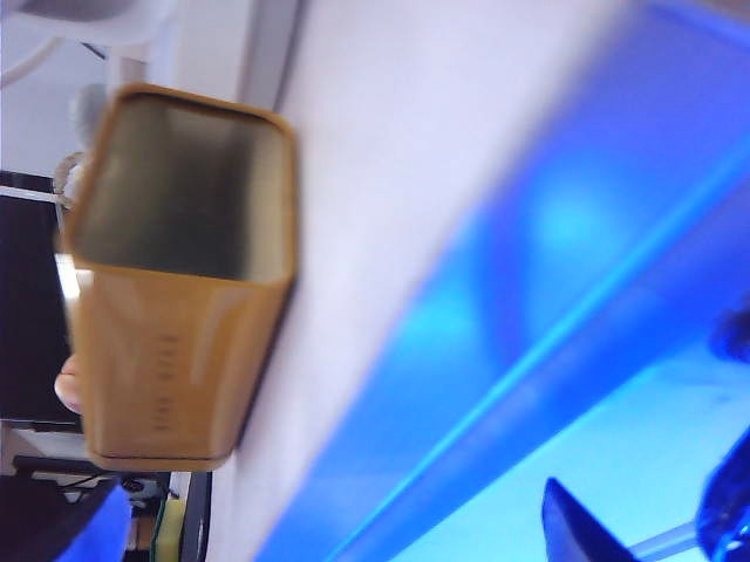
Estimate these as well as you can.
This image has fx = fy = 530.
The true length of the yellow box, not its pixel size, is 155 mm.
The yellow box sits 140 mm from the camera.
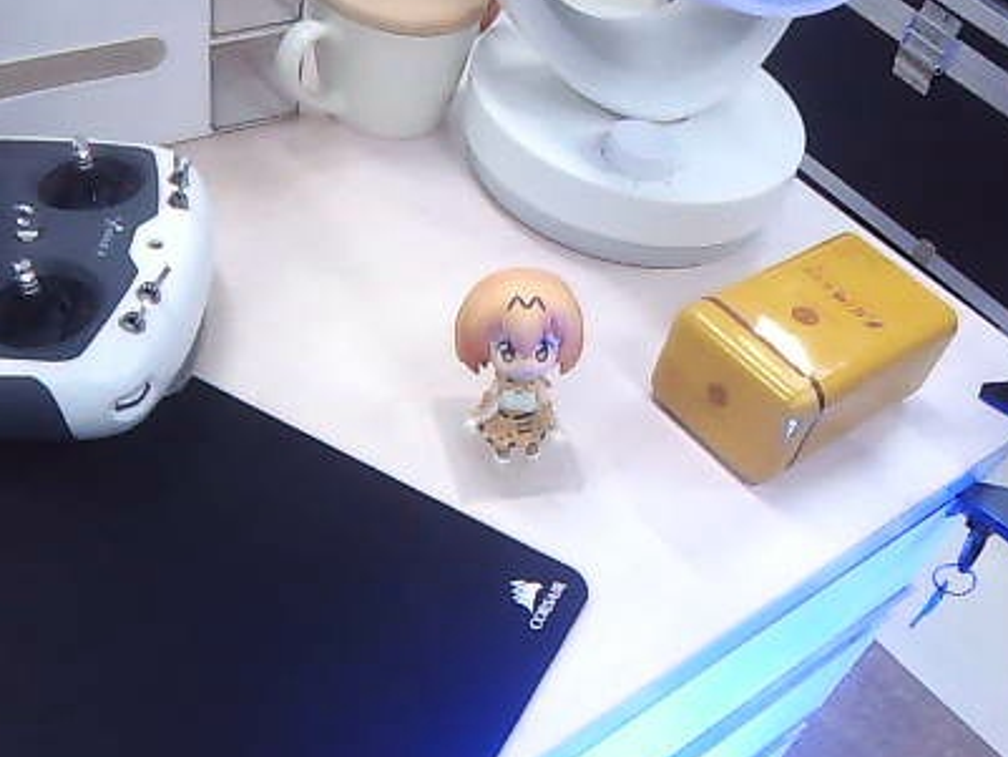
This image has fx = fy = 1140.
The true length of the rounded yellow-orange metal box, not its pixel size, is 146 mm.
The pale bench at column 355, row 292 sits 602 mm from the camera.
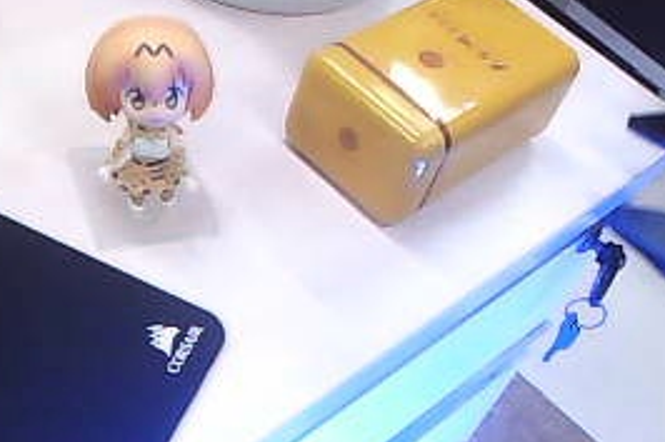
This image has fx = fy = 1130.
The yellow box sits 548 mm from the camera.
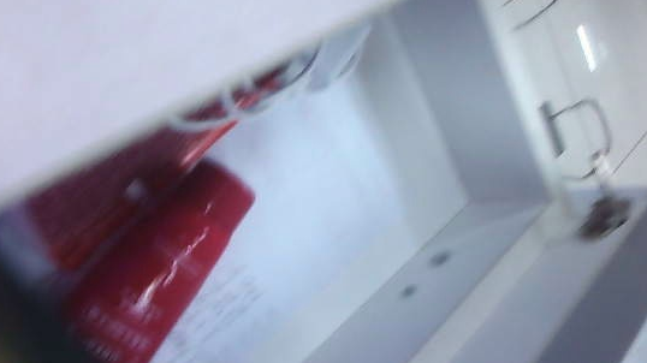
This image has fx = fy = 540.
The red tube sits 224 mm from the camera.
